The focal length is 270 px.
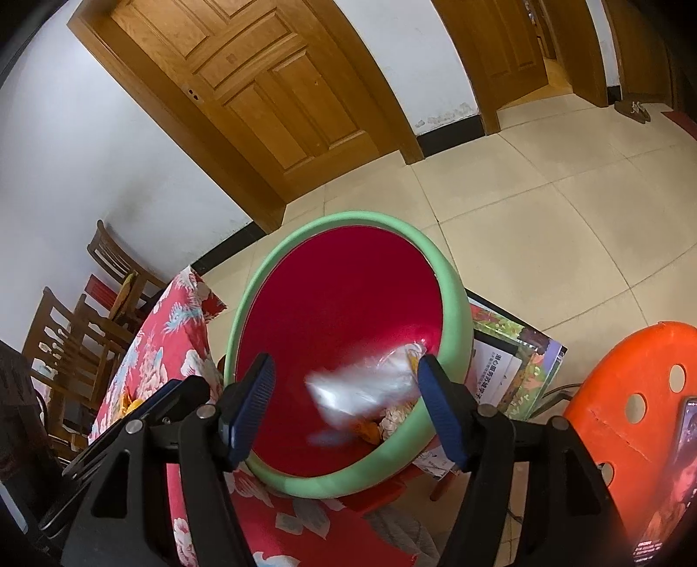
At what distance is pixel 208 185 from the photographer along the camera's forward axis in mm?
1244

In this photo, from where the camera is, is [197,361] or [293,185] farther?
[293,185]

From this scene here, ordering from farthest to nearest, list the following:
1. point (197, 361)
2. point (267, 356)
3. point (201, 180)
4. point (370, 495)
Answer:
point (201, 180)
point (197, 361)
point (370, 495)
point (267, 356)

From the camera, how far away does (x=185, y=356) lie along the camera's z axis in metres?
0.254

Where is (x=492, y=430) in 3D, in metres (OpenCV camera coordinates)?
(0.043, 0.042, 0.063)

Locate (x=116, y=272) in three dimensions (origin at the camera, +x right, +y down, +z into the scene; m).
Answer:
(-1.819, -0.129, 1.537)

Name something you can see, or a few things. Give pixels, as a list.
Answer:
- clear plastic wrapper (362,388)

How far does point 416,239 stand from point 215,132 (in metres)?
1.476

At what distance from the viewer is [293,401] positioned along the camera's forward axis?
0.308 meters

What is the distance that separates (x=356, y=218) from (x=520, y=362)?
0.985 ft

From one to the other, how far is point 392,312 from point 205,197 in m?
1.390

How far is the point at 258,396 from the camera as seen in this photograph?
0.093 m

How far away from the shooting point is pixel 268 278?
29.5 cm

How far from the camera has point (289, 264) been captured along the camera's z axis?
0.967 feet

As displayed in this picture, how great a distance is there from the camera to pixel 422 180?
3.562 feet

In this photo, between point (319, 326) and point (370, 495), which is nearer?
point (370, 495)

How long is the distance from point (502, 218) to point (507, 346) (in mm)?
627

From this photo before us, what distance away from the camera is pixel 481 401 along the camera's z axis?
12.59 inches
